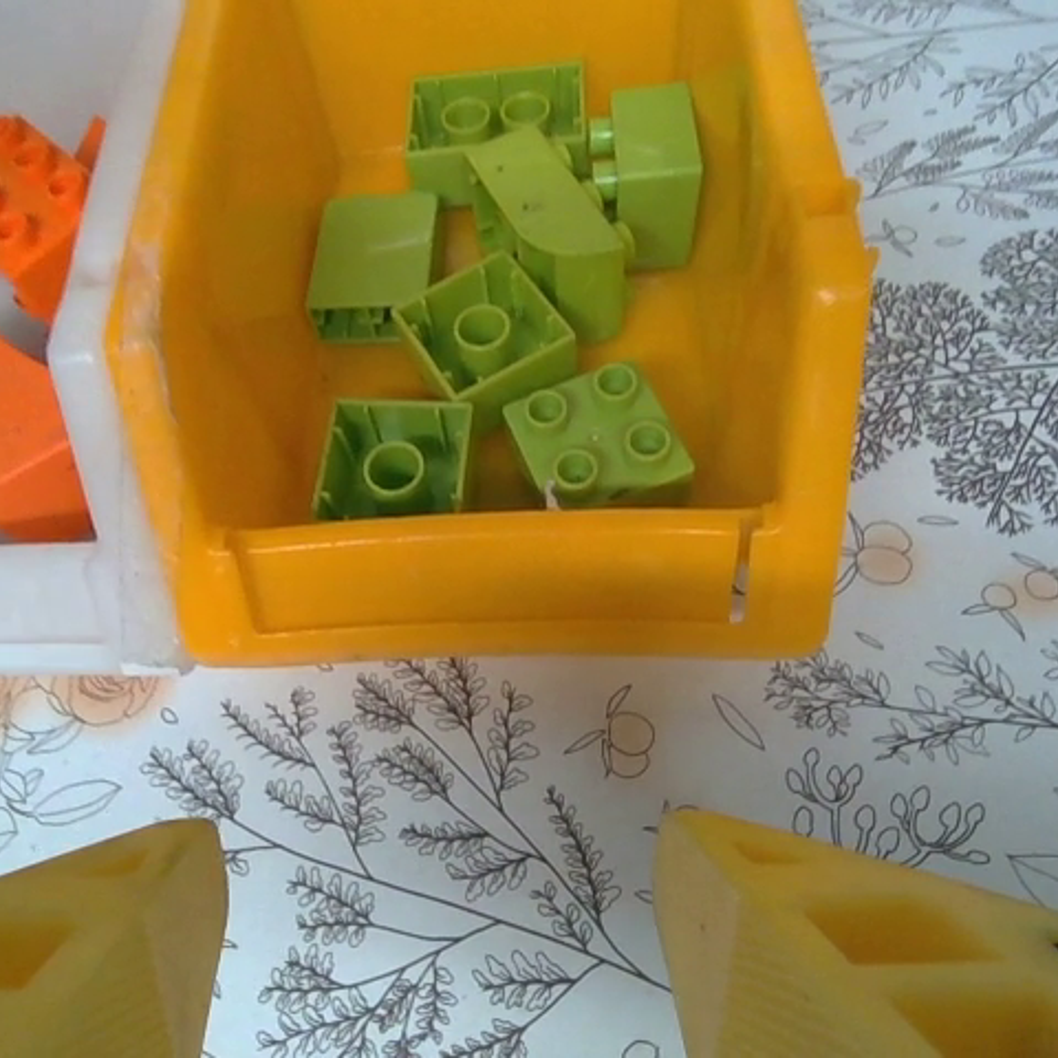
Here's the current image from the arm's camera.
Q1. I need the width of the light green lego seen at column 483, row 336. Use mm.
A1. 34 millimeters

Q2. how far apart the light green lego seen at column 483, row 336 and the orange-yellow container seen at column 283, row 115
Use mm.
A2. 76 millimeters

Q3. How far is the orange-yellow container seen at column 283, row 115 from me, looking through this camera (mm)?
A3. 212 millimeters

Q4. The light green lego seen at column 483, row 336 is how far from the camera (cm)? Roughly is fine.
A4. 20 centimeters

